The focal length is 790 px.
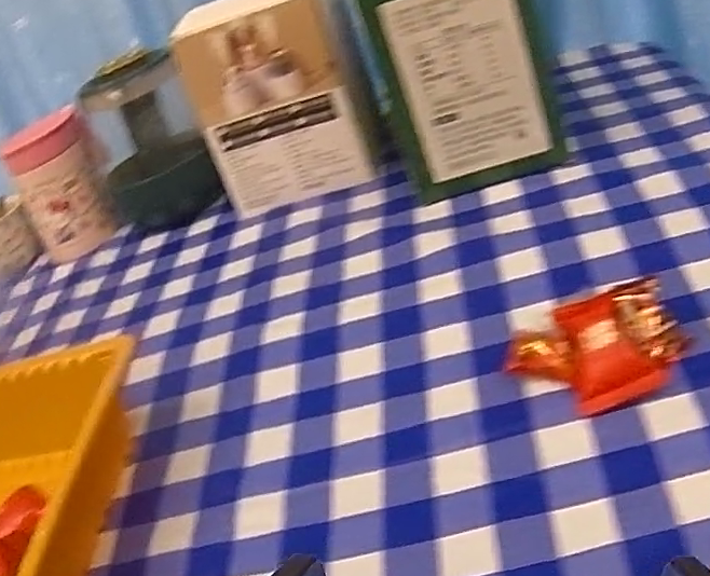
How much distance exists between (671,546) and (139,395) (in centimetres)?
38.6

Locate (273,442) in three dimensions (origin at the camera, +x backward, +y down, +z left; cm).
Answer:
(-47.6, 9.1, 5.0)

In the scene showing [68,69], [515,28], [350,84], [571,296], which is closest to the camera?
[571,296]

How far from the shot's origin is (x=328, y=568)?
0.38 m

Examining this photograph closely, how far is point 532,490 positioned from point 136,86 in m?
0.56

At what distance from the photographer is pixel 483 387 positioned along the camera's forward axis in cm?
45.2

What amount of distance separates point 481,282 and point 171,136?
39.4 cm

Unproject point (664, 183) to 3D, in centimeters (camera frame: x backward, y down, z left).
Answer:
(-55.6, -8.0, -22.2)

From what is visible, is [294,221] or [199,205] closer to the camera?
[294,221]

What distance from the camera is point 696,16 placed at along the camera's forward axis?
83.6 centimetres

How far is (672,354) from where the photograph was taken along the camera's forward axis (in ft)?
1.35

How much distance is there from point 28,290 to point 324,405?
1.512ft

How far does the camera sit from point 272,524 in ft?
1.38

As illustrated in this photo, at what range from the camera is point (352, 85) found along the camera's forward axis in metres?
0.71

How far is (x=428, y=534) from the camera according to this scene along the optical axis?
37.9 cm

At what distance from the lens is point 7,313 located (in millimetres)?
781

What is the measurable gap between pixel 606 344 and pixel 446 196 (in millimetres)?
264

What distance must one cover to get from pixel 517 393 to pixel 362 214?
278mm

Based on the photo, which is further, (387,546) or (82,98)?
(82,98)

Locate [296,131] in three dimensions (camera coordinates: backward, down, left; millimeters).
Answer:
(-707, -139, 54)

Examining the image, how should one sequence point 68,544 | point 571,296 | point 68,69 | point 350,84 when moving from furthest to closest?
point 68,69
point 350,84
point 571,296
point 68,544

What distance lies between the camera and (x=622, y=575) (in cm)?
31.9

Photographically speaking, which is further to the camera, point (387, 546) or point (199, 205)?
point (199, 205)
